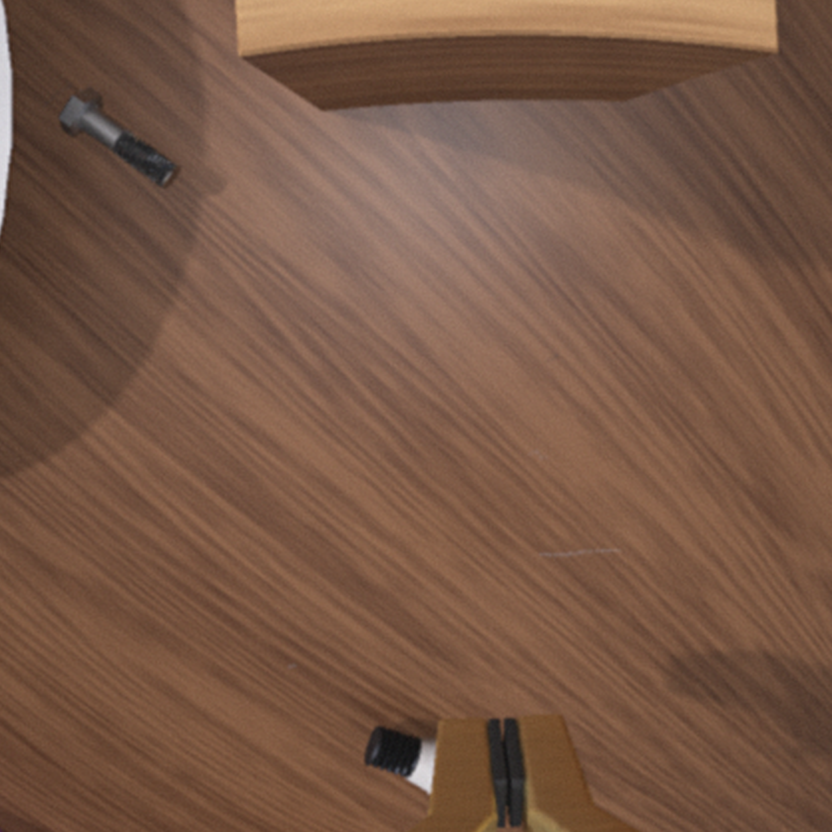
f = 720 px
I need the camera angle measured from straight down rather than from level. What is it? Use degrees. 19
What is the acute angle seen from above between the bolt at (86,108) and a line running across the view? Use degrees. 39
